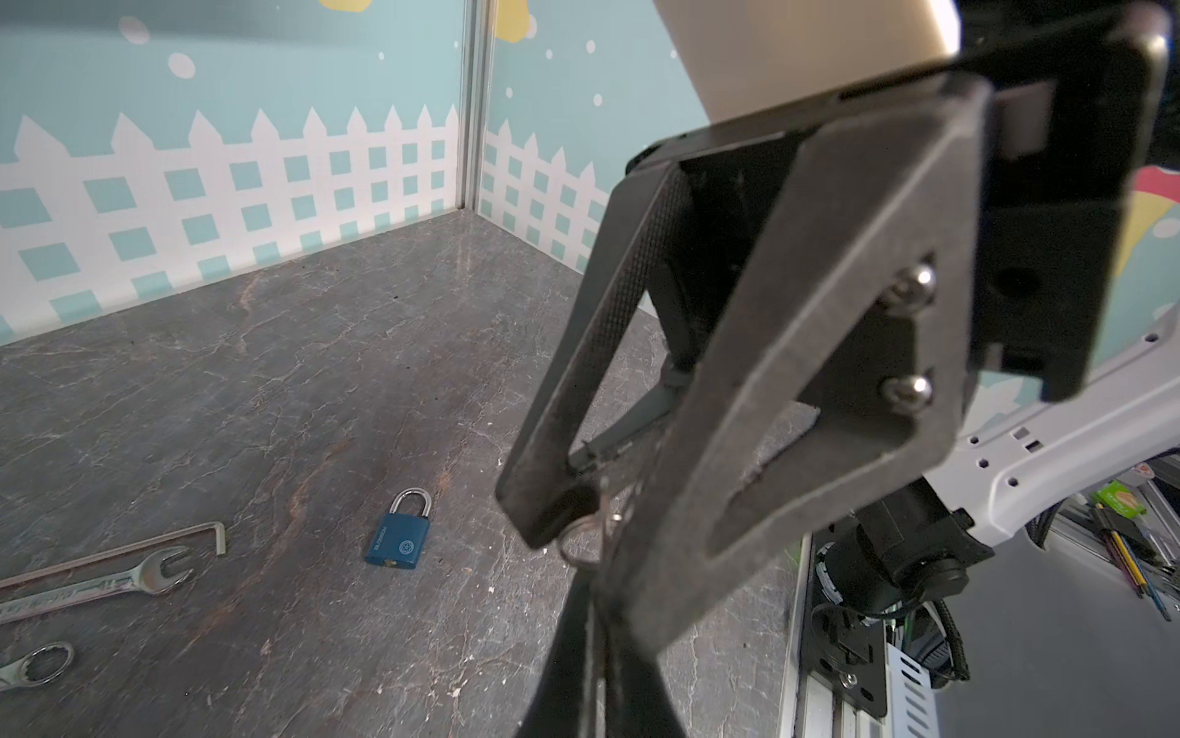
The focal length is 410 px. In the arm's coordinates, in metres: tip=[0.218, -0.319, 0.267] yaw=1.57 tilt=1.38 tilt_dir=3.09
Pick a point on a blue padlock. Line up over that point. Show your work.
Blue padlock: at (398, 540)
Where the gripper would land: below the image
Offset right in the image ≈ -0.097 m
Offset up in the image ≈ 0.131 m
Image right, in the arm's axes = (cos(yaw), sin(yaw)) = (cos(1.57), sin(1.57)) = (0.001, 1.000)
Image up, in the arm's axes = (-sin(yaw), cos(yaw)) = (-1.000, 0.001)
Move = offset right * image right + offset up * image up = -0.097 * (0.001, 1.000) + 0.131 * (-1.000, 0.001) = (-0.131, -0.097) m
Goal = tip + move = (0.218, -0.319) + (-0.131, -0.097) = (0.087, -0.416) m
Distance to move = sqrt((-0.131)^2 + (-0.097)^2) = 0.163 m
Already lined up (within 0.02 m)? 0.163 >= 0.02, so no
